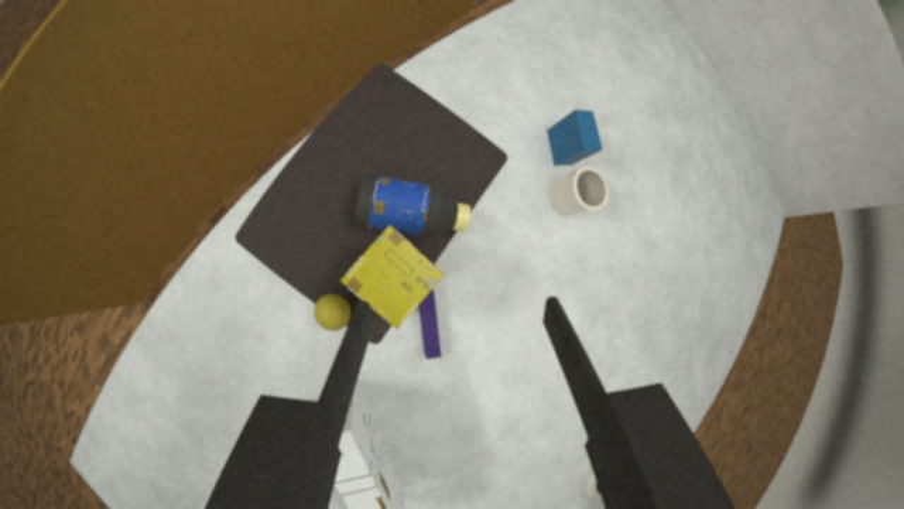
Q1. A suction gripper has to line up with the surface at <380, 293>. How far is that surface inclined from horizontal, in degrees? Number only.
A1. 0

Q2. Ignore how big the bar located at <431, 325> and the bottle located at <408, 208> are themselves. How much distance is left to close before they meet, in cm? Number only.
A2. 5.9

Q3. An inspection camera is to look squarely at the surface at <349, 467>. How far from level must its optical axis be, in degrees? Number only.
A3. 90

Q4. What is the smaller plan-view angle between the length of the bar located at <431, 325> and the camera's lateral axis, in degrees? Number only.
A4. 84

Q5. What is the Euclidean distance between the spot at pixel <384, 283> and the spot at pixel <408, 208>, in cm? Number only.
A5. 10.6

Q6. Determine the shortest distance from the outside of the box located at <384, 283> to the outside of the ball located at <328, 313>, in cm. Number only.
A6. 2.3

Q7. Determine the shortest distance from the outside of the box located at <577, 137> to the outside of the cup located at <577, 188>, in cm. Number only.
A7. 1.7

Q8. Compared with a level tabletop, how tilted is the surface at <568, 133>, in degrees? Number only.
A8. 90

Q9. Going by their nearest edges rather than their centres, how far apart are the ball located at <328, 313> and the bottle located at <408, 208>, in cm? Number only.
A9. 7.7

